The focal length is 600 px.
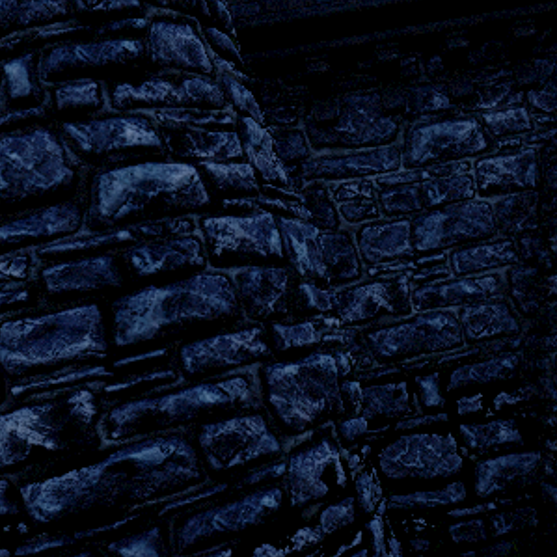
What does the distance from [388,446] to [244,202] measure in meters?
4.50

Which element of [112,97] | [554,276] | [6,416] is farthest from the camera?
[554,276]

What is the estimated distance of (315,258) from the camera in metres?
6.23

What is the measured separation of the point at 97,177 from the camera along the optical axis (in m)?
5.36

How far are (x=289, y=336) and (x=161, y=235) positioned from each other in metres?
1.38

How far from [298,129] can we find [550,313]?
4.50 metres

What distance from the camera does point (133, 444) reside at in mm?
4776

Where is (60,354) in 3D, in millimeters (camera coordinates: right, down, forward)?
(-1685, 640, 4846)

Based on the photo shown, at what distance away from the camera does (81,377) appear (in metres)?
4.82

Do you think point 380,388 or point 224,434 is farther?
point 380,388

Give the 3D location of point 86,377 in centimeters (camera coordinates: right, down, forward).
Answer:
(-150, 82, 483)

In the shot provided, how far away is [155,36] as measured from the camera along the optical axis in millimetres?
6030

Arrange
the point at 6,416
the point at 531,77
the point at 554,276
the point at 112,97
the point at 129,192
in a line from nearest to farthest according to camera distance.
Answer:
the point at 6,416 < the point at 129,192 < the point at 112,97 < the point at 554,276 < the point at 531,77

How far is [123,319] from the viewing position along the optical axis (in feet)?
16.4

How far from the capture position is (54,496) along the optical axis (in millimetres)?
4574

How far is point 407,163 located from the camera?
9028 millimetres

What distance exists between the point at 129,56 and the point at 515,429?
6.79 meters

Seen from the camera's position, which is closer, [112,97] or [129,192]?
[129,192]

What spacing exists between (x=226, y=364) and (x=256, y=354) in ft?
0.92

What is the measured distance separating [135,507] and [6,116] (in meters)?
3.42

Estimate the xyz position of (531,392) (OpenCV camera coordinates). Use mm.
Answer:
(3788, 1702, 8398)

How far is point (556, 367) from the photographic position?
7931mm

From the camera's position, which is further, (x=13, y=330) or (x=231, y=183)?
(x=231, y=183)
